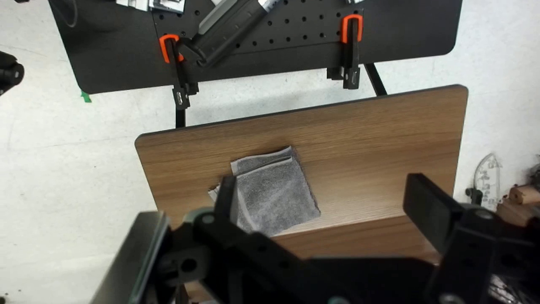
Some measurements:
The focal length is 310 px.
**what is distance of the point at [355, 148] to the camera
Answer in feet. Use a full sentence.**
The camera is separated from the point at [355, 148] by 2.0 feet.

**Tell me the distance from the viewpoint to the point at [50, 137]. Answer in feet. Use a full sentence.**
Along the camera's viewing axis, the point at [50, 137] is 4.3 feet out.

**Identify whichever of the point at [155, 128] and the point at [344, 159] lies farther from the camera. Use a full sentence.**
Between the point at [155, 128] and the point at [344, 159], the object deeper in the scene is the point at [155, 128].

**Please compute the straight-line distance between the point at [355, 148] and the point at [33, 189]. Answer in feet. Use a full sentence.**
A string stretched from the point at [355, 148] to the point at [33, 189] would measure 4.9 feet.

